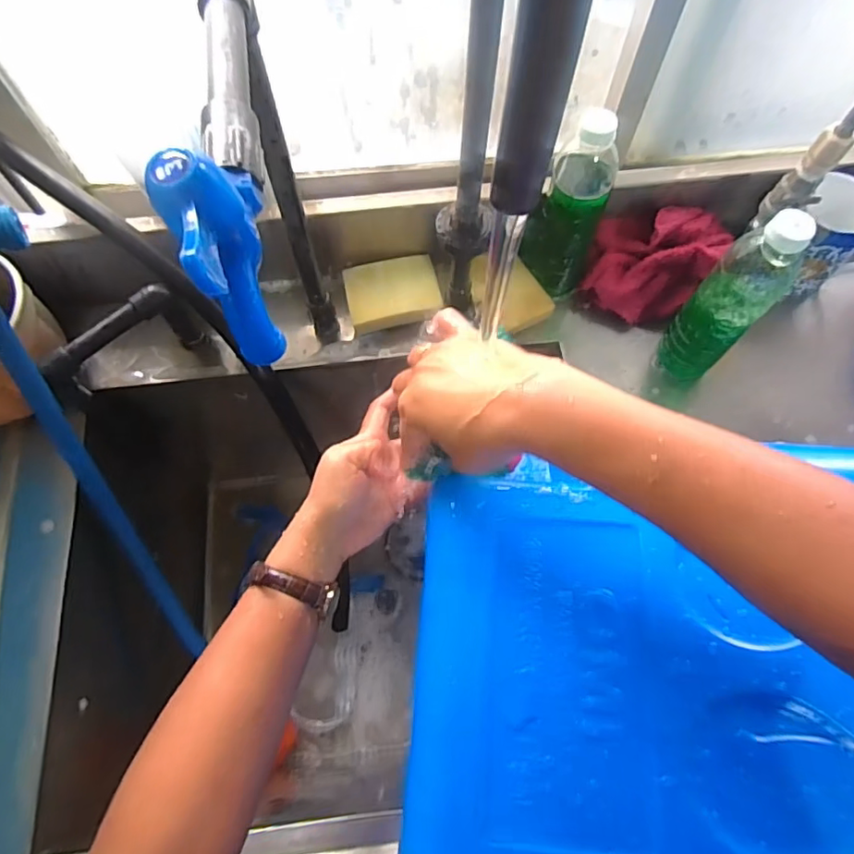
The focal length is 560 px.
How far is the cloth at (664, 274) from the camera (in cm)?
61.9
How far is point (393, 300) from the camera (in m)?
0.622
